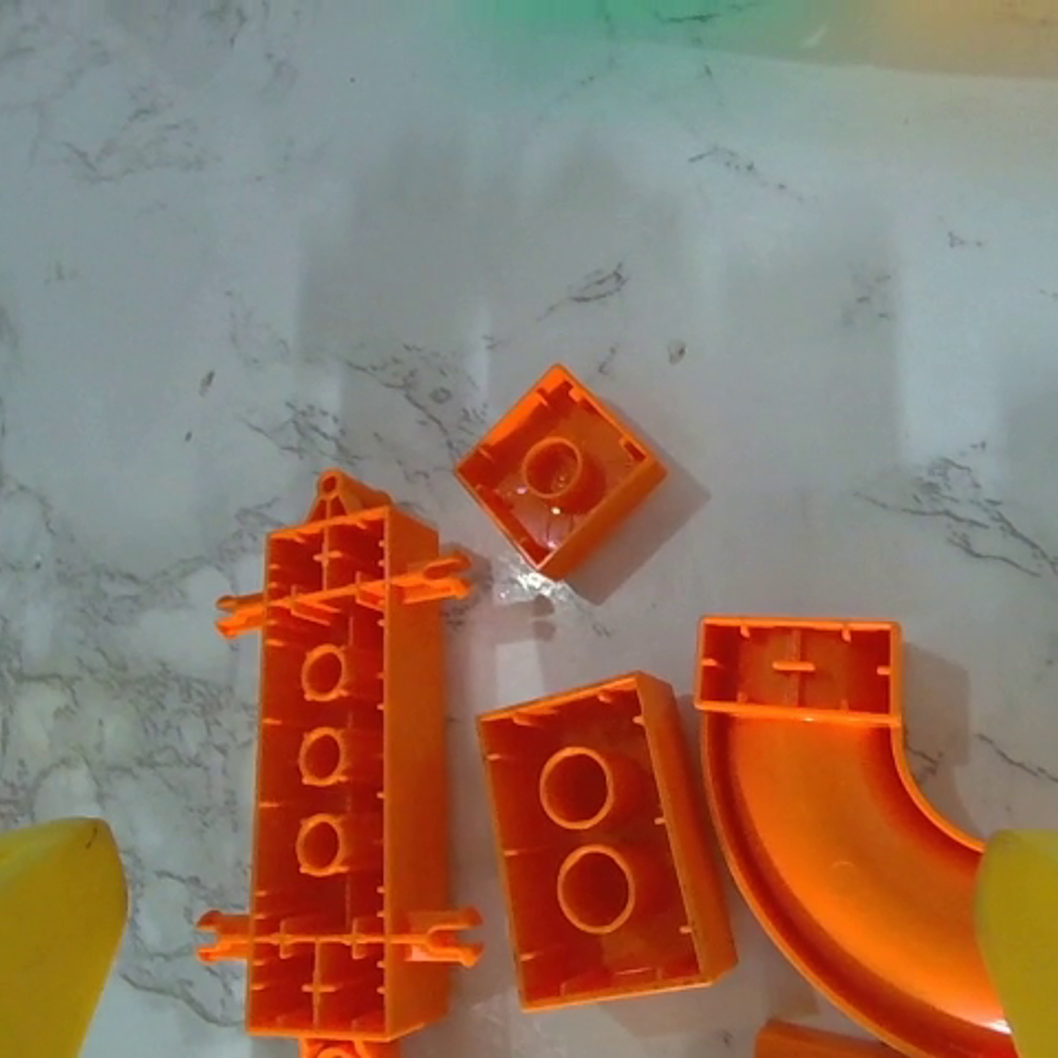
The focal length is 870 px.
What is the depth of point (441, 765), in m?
0.172
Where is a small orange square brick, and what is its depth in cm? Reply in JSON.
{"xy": [563, 466], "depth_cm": 17.7}
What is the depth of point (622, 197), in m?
0.198
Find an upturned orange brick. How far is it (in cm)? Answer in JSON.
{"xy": [602, 838], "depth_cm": 14.8}
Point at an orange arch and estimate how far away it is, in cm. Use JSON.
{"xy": [832, 838], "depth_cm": 13.4}
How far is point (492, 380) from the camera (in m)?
0.200
